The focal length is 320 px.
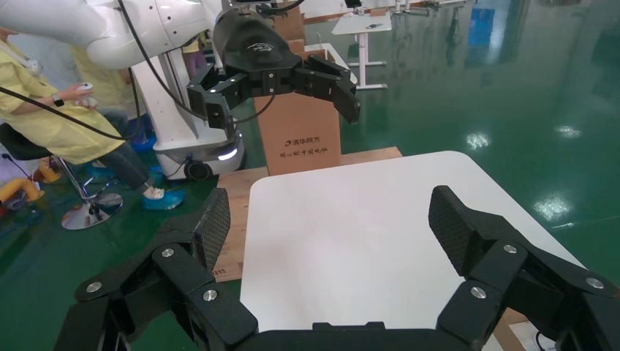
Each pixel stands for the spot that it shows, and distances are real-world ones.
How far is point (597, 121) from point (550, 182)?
3.073 ft

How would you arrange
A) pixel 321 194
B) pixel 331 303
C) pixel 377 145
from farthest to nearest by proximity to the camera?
pixel 377 145 > pixel 321 194 > pixel 331 303

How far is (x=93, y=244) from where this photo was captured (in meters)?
1.879

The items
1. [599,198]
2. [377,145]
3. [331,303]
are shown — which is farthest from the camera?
[377,145]

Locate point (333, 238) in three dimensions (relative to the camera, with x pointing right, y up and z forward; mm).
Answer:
(41, -115, 622)

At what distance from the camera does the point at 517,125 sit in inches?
88.08

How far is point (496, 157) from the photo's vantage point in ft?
6.418

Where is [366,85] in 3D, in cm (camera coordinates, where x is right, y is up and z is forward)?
(50.4, 86.7, 294.2)

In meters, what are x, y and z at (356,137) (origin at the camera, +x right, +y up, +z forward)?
(0.315, 0.299, 2.274)

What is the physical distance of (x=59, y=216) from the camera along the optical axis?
2.113 m

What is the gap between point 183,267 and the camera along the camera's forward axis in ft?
0.300

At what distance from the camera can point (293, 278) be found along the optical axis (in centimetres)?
54.6

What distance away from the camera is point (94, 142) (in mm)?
1670

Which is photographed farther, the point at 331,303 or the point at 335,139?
the point at 335,139

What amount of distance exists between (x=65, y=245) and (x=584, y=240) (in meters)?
2.741

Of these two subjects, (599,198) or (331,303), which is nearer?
(331,303)

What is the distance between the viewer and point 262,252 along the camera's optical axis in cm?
59.7

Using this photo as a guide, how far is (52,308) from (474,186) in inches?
75.35

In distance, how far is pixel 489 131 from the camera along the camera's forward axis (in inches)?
86.45

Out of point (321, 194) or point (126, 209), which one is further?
point (126, 209)

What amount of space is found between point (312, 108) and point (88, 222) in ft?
5.296

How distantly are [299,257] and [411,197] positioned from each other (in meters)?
0.300

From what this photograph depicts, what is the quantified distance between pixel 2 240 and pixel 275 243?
2.269 meters
